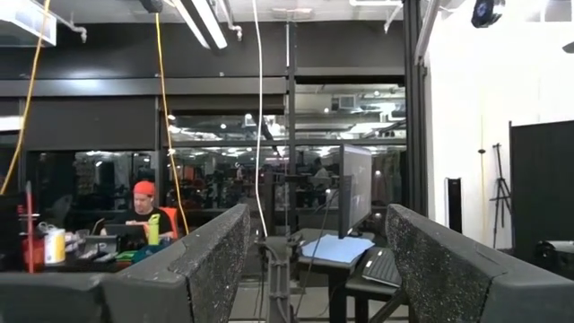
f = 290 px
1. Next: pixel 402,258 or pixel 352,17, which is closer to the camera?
pixel 402,258
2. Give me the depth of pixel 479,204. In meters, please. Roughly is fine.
approximately 2.8 m
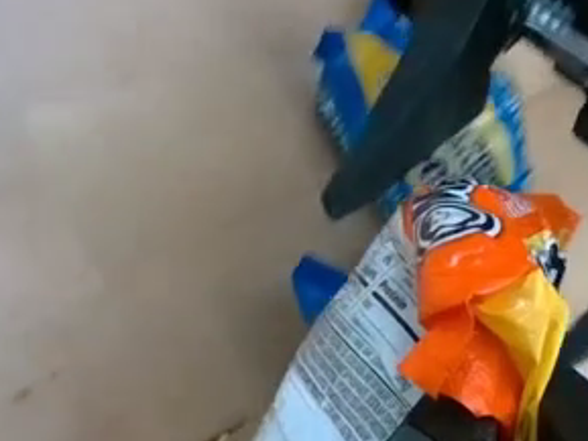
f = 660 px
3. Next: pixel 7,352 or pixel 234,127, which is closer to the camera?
pixel 7,352
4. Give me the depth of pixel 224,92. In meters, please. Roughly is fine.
approximately 0.2 m
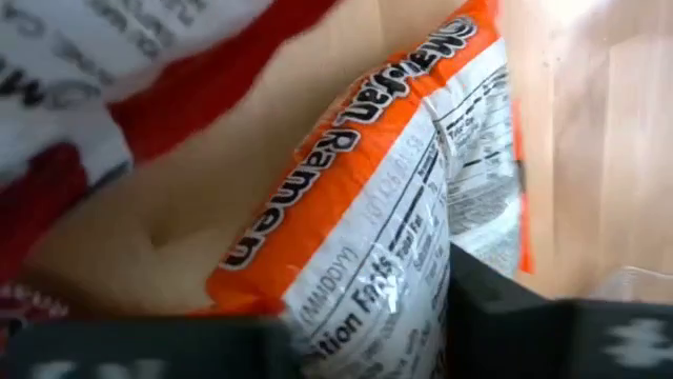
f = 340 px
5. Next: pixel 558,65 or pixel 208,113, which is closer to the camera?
pixel 208,113
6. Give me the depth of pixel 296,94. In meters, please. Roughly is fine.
approximately 0.1 m
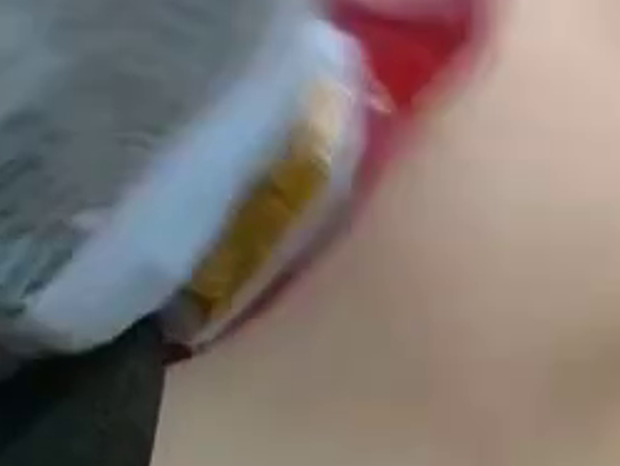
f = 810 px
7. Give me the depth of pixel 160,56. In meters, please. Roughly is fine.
approximately 0.1 m
